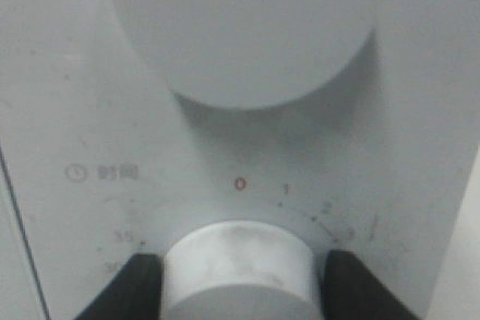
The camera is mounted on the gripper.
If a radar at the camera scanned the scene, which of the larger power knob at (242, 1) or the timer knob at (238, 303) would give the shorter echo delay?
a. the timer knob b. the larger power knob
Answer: b. the larger power knob
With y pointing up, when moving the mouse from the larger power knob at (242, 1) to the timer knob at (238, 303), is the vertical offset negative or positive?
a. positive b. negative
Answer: b. negative
